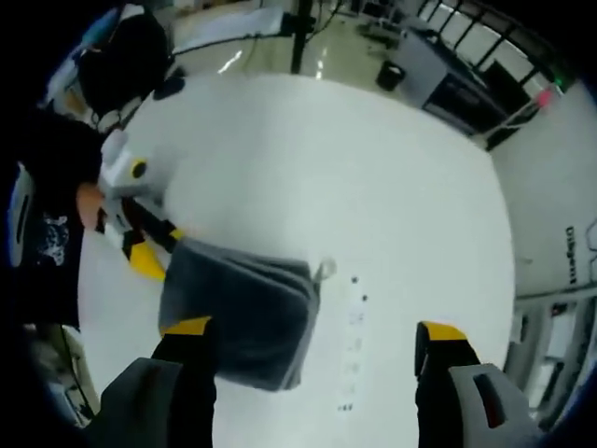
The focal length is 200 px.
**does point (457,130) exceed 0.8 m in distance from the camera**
yep

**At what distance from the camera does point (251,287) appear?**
about 20.6 cm

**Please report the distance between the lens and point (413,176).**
about 36.0 cm

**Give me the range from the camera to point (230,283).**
about 20.2 cm

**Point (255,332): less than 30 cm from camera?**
yep

